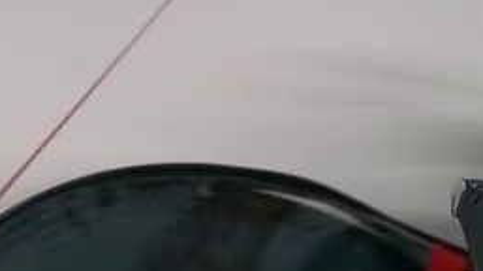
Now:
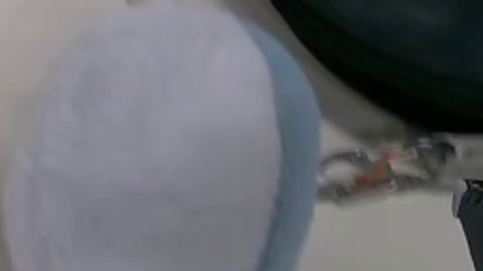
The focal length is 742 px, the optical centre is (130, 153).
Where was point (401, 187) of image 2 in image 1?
out of view
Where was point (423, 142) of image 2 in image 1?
out of view
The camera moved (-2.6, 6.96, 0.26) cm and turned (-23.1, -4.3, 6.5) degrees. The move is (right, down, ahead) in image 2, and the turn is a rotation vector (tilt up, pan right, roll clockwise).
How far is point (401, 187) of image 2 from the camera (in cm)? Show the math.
Match in image 1: out of view, so can't triangulate
Depth ≈ 17.3 cm
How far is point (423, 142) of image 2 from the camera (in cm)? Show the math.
Match in image 1: out of view, so can't triangulate
Depth ≈ 17.7 cm
